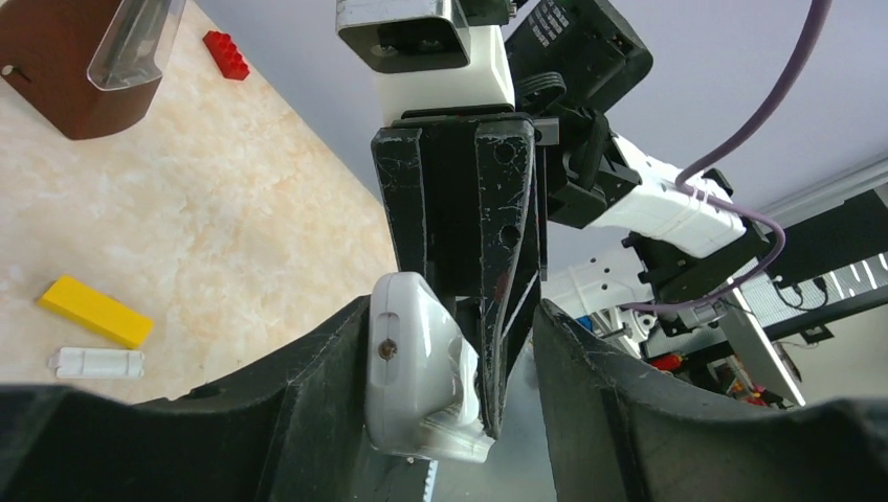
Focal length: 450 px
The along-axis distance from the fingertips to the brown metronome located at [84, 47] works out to 0.29 metres.
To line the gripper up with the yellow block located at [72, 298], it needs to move 0.30 metres left.
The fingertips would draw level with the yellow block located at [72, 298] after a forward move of 0.11 metres.
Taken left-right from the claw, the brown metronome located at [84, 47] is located 0.31 metres left.
